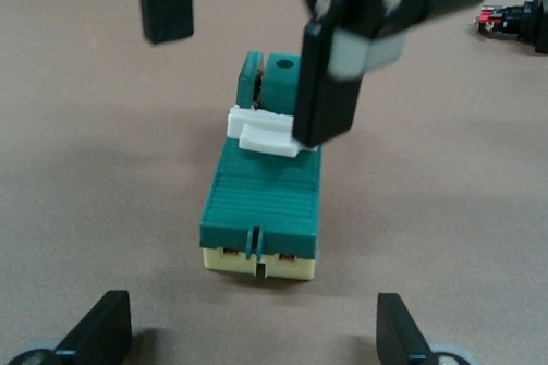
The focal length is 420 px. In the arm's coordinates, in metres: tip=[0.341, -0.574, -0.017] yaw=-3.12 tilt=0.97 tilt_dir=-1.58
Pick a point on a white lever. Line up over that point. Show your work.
White lever: pixel (267, 132)
Going straight down, the gripper lands at: (253, 316)
Gap right in the image ≈ 0.004 m
Gap up in the image ≈ 0.047 m
Image right, in the arm's axes = (cos(yaw), sin(yaw)) = (cos(-3.12), sin(-3.12)) = (-1.000, -0.022)
Image up, in the arm's axes = (-sin(yaw), cos(yaw)) = (0.022, -1.000)
Move = gap right · image right + gap up · image up = 0.004 · (-1.000, -0.022) + 0.047 · (0.022, -1.000) = (-0.003, -0.047) m
Goal = tip + move = (0.341, -0.574) + (-0.003, -0.047) = (0.338, -0.621) m
Distance to move = √((-0.003)² + (-0.047)²) = 0.047 m
Lined up already (within 0.02 m)? 0.047 ≥ 0.02, so no
